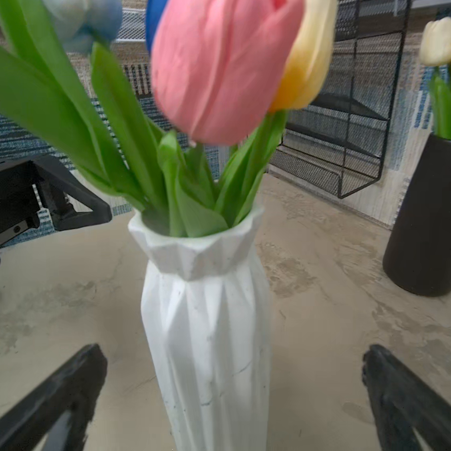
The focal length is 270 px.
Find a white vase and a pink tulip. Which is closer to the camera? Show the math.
White vase: pixel (207, 300), depth ≈ 12.9 cm
Pink tulip: pixel (228, 27), depth ≈ 6.0 cm
Comparison: 6.0 < 12.9
Closer: pink tulip
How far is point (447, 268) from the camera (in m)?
0.376
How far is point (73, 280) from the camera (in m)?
0.463
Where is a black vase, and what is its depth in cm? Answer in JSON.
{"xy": [430, 235], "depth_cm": 36.6}
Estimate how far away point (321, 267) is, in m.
0.468
